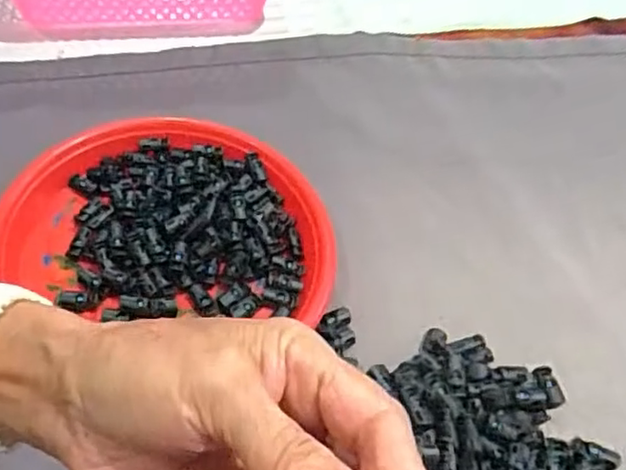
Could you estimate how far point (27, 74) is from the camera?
580 millimetres

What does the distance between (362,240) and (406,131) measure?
0.126 meters

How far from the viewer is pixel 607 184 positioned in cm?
59.8

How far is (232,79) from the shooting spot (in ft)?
2.080

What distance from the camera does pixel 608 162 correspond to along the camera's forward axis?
613mm

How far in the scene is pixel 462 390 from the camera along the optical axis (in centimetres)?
43.1

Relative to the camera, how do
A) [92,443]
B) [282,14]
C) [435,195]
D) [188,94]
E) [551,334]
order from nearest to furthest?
[92,443] → [551,334] → [435,195] → [188,94] → [282,14]

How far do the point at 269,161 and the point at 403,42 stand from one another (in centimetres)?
26.0

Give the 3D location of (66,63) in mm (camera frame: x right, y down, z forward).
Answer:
(-248, -173, 596)

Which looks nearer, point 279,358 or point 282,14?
point 279,358

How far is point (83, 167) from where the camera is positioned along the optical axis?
511mm

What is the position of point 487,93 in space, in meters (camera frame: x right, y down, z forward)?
(0.165, -0.140, 0.649)

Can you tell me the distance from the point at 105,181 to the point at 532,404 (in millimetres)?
359

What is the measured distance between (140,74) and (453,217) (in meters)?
0.329

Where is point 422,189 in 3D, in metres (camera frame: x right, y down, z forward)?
(0.090, -0.039, 0.565)

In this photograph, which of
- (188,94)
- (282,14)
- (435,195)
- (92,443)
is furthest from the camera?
(282,14)

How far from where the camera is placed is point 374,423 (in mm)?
187

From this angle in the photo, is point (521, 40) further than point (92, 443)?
Yes

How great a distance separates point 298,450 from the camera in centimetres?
17.4

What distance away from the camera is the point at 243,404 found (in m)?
0.172

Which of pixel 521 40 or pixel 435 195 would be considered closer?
pixel 435 195

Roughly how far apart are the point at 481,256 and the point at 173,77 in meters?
0.336

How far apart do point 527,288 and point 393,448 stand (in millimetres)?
374
